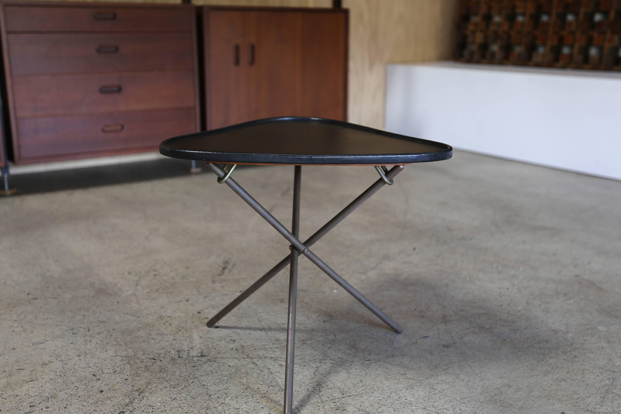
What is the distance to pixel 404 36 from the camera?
4727 millimetres

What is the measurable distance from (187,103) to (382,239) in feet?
5.17

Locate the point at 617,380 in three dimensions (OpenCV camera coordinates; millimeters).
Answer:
(733, 414, 1494)

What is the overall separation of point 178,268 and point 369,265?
26.4 inches

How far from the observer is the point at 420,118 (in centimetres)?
442

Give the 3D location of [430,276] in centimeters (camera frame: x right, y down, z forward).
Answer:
(41, 24, 211)

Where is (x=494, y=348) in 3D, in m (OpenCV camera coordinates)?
(0.49, 0.37, 1.64)

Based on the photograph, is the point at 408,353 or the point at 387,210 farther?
the point at 387,210

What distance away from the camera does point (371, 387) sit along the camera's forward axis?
1.45m

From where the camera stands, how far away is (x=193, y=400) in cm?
139

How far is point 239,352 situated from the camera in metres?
1.60

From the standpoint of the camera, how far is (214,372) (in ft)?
4.94

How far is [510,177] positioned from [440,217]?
0.90 meters

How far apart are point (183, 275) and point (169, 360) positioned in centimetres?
56

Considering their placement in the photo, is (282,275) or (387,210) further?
(387,210)

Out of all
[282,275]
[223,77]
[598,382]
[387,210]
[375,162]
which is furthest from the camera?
[223,77]

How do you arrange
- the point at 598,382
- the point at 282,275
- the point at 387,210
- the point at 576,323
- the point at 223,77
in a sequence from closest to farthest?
the point at 598,382 → the point at 576,323 → the point at 282,275 → the point at 387,210 → the point at 223,77

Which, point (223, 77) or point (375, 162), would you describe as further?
point (223, 77)

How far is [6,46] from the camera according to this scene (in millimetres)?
2917

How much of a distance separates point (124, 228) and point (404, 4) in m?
3.03

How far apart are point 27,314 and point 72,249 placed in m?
0.56

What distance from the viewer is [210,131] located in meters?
1.56

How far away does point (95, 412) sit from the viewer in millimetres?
1334
